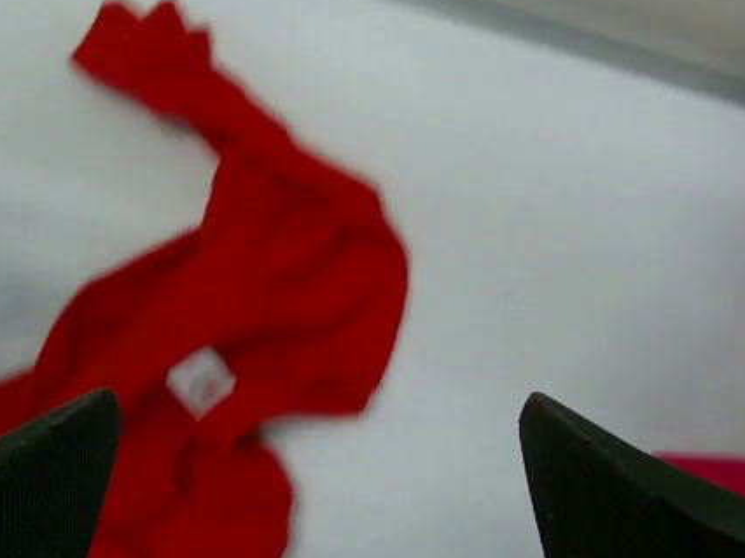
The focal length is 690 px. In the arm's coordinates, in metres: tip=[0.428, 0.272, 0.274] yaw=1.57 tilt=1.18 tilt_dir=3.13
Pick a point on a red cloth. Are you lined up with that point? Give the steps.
Red cloth: at (287, 280)
Going straight down, the gripper lands at: (322, 487)
Offset right in the image ≈ -0.022 m
Offset up in the image ≈ 0.119 m
Image right, in the arm's axes = (cos(yaw), sin(yaw)) = (cos(1.57), sin(1.57)) = (0.001, 1.000)
Image up, in the arm's axes = (-sin(yaw), cos(yaw)) = (-1.000, 0.001)
Move = offset right * image right + offset up * image up = -0.022 * (0.001, 1.000) + 0.119 * (-1.000, 0.001) = (-0.119, -0.022) m
Goal = tip + move = (0.428, 0.272) + (-0.119, -0.022) = (0.309, 0.250) m
Distance to move = sqrt((-0.119)^2 + (-0.022)^2) = 0.121 m
Lined up (within 0.02 m)? 0.121 >= 0.02, so no
